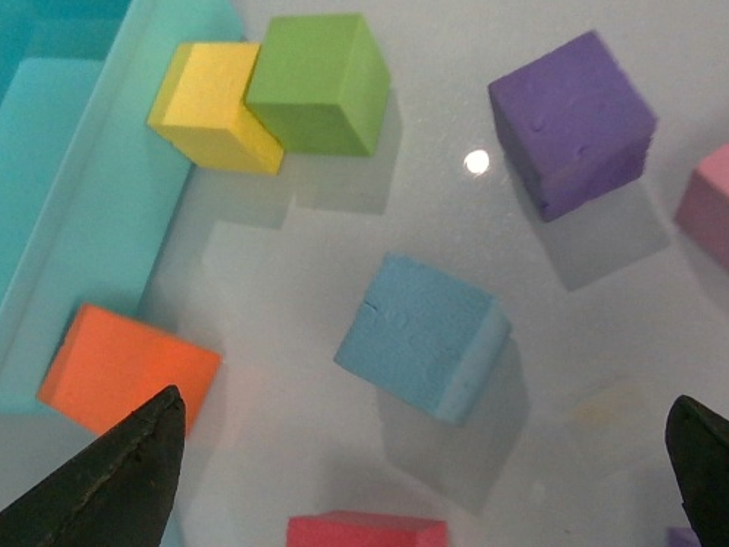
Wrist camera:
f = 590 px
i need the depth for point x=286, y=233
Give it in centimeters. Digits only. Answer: 38.1
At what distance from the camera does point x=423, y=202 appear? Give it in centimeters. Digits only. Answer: 35.7
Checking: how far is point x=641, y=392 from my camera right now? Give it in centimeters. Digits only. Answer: 28.2
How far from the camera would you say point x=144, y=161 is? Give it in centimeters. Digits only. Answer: 37.0
